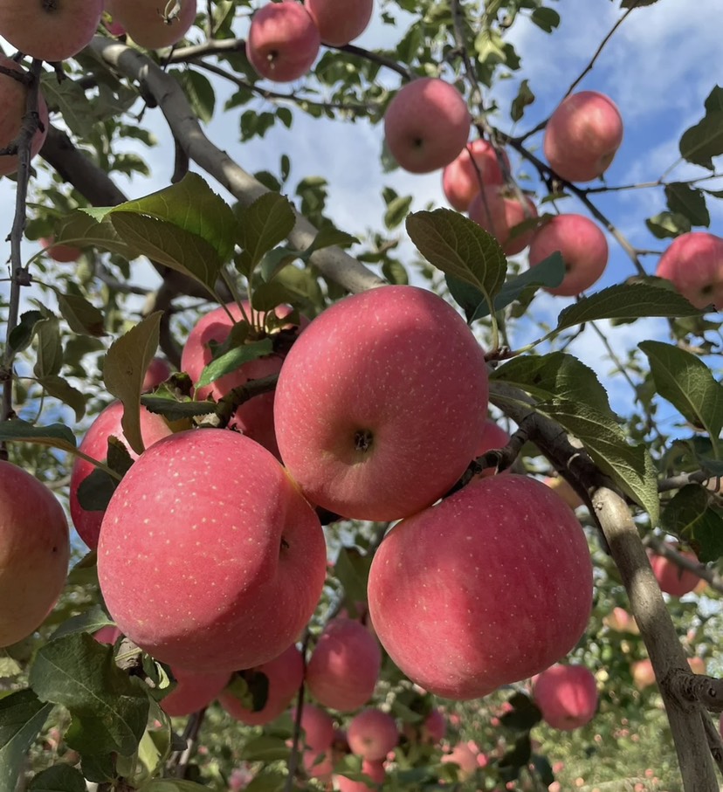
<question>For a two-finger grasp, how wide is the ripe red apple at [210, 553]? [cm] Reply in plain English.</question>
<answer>The ripe red apple at [210, 553] measures 8.5 centimeters across.</answer>
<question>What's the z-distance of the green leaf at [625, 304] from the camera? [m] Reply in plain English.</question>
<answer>The distance between the lens and the green leaf at [625, 304] is 0.360 meters.</answer>
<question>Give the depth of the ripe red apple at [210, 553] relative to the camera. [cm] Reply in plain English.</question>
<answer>In this image, the depth of the ripe red apple at [210, 553] is roughly 31.7 centimeters.</answer>
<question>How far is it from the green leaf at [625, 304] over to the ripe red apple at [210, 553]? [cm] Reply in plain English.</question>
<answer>The vector from the green leaf at [625, 304] to the ripe red apple at [210, 553] has a length of 18.3 centimeters.</answer>
